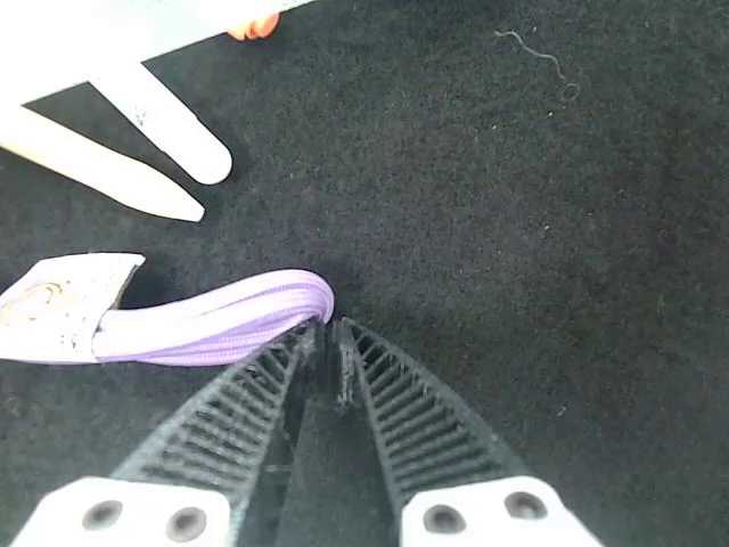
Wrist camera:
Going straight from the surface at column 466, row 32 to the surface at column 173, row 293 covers 0.112 meters.
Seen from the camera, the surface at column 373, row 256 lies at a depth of 0.145 meters.
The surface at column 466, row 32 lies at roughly 0.150 meters from the camera.
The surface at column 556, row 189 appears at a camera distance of 0.149 meters.
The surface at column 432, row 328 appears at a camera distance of 0.145 meters.
